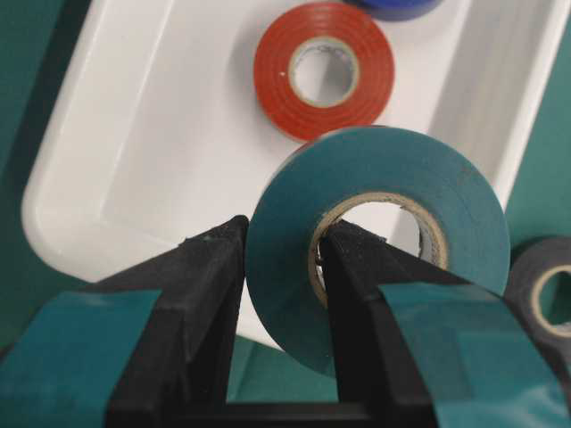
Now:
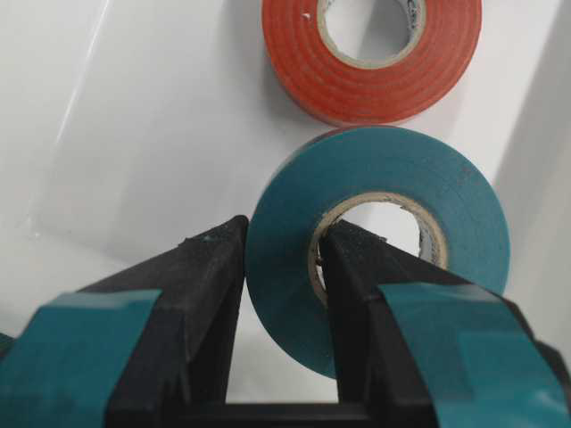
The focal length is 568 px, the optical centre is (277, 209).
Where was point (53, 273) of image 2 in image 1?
[116, 247]
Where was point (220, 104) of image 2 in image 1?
[226, 131]
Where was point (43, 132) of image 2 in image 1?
[107, 152]
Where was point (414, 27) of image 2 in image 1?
[352, 79]
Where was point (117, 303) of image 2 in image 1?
on the gripper
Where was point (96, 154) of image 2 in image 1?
[142, 167]
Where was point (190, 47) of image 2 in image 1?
[205, 93]
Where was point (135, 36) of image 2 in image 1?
[167, 86]
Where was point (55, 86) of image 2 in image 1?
[115, 122]
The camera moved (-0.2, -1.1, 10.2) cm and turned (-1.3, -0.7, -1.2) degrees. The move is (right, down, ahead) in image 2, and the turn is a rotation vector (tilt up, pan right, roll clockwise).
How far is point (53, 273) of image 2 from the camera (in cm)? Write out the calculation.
Match in image 1: (116, 247)
Lens distortion: small
Without the rotation = (116, 247) rotated by (1.3, 0.7, 1.2) degrees = (123, 231)
Parallax in x = 123 - 53 = 70 px
Pixels from centre = 123 - 277 = -154 px
Depth = (focal length * move right - pixels from centre * move ahead) / parallax = (568 * (-0.2) - (-154) * 10.2) / 70 = (-113.6 - (-1570.8)) / 70 = 1457.2 / 70 = 20.8 cm
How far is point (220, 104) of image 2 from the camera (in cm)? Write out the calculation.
Match in image 1: (226, 131)
Lens distortion: small
Without the rotation = (226, 131) rotated by (1.3, 0.7, 1.2) degrees = (235, 117)
Parallax in x = 235 - 220 = 15 px
Pixels from centre = 235 - 277 = -42 px
Depth = (focal length * move right - pixels from centre * move ahead) / parallax = (568 * (-0.2) - (-42) * 10.2) / 15 = (-113.6 - (-428.4)) / 15 = 314.8 / 15 = 21.0 cm
